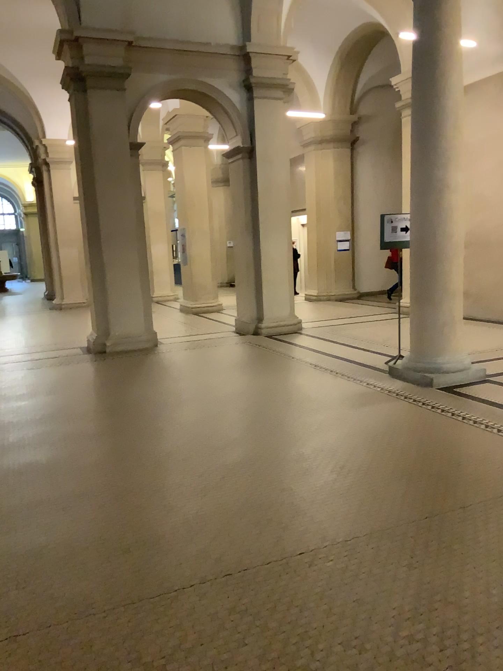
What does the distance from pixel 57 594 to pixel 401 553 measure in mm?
1628

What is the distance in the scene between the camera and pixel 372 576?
8.36 feet

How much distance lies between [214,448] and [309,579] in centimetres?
179

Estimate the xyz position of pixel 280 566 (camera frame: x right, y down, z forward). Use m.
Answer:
(0.14, 1.14, 2.66)

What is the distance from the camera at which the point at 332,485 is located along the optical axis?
3520 millimetres

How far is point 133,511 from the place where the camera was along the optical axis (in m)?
3.30

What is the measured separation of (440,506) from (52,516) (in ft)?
7.42

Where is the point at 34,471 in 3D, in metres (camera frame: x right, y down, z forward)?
(-1.53, 1.02, 3.95)

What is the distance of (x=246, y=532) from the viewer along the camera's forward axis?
2.99 m

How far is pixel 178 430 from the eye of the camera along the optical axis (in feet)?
15.3

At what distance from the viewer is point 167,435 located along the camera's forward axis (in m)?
4.55

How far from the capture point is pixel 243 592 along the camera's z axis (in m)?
2.48

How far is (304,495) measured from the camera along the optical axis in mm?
3391

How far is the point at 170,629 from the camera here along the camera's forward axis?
2.26 m

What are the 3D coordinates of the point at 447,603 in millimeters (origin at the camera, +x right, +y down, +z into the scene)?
(831, 1154, 2340)
